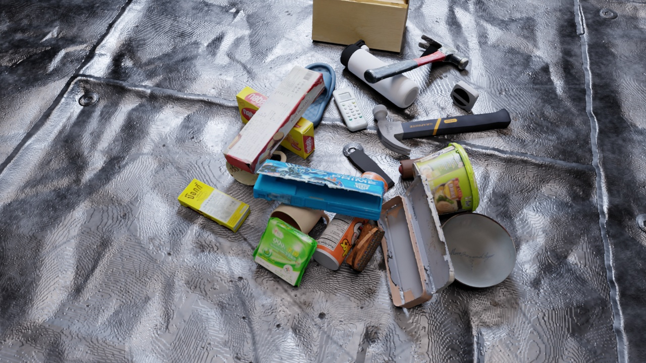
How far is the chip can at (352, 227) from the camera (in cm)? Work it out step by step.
Edge pixels: (377, 173), (321, 265)
True span parallel to the image plane ≈ 21.6 cm
Span in the image = sqrt((377 - 321)^2 + (265 - 173)^2) = 108 px
Focal length ≈ 460 px
Depth = focal length * true span / span in the image = 460 * 21.6 / 108 = 92.0 cm
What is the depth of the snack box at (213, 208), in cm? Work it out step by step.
Edge pixels: (184, 189), (244, 220)
True span parallel to the image plane ≈ 14.3 cm
Span in the image = sqrt((244 - 184)^2 + (220 - 189)^2) = 68 px
Depth = focal length * true span / span in the image = 460 * 14.3 / 68 = 96.7 cm
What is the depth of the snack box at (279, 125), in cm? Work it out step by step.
Edge pixels: (314, 71), (236, 166)
True span parallel to the image plane ≈ 26.2 cm
Span in the image = sqrt((314 - 236)^2 + (166 - 71)^2) = 123 px
Depth = focal length * true span / span in the image = 460 * 26.2 / 123 = 98.0 cm
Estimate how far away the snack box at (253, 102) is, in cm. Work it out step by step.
Edge pixels: (236, 98), (314, 144)
True span parallel to the image plane ≈ 20.9 cm
Span in the image = sqrt((314 - 236)^2 + (144 - 98)^2) = 91 px
Depth = focal length * true span / span in the image = 460 * 20.9 / 91 = 105.6 cm
